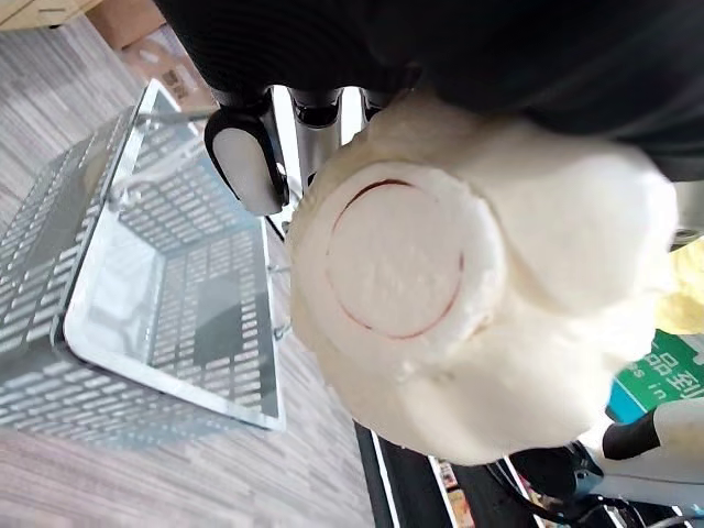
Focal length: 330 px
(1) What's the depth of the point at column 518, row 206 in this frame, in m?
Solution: Close to 0.058 meters.
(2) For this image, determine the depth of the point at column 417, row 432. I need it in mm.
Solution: The depth is 71 millimeters.
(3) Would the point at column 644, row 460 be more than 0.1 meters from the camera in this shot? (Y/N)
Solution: Y
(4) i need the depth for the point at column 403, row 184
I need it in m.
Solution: About 0.063 meters.
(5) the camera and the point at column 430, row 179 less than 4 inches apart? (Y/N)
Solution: Y
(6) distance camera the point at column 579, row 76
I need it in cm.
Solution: Close to 4.5 centimeters.
